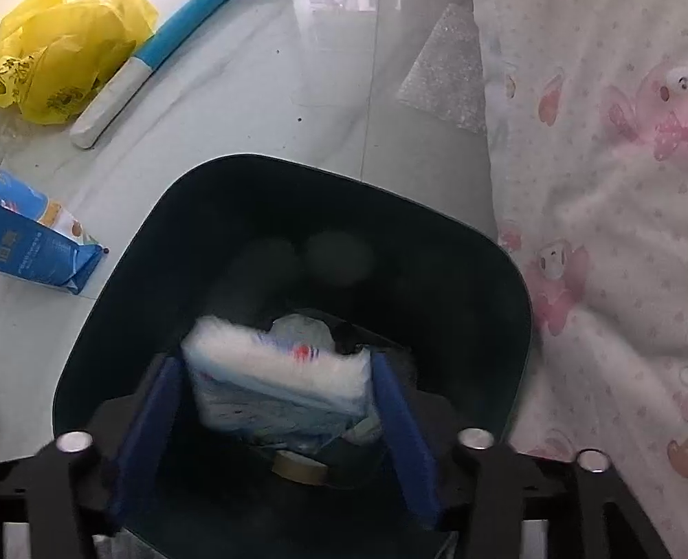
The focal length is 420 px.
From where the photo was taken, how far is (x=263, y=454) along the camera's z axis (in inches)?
16.66

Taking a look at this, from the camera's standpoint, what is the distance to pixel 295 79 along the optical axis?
605 mm

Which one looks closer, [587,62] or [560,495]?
[560,495]

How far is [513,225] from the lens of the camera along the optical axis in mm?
248

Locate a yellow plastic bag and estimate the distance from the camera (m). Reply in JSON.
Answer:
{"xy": [63, 60], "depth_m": 0.504}

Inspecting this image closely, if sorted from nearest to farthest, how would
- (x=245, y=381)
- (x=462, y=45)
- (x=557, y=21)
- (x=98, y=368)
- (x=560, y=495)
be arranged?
(x=560, y=495) < (x=245, y=381) < (x=557, y=21) < (x=98, y=368) < (x=462, y=45)

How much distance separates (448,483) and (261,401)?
0.211 ft

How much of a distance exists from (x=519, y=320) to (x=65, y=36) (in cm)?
74.6

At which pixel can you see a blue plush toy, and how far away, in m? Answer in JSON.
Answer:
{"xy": [201, 5], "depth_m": 0.643}

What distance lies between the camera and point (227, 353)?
0.374ft

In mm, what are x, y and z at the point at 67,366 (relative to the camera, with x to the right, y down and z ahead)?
(-152, 52, 196)

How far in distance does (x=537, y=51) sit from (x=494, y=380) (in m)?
0.19

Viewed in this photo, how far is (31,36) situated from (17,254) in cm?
42.7

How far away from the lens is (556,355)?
0.18m

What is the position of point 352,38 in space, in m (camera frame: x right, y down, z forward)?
(0.027, -0.402, 0.629)

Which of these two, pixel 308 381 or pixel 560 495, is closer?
pixel 560 495

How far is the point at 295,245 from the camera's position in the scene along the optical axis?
316 mm

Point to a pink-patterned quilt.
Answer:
(654,128)

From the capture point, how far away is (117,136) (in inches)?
23.39

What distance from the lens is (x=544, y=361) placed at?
0.18 metres
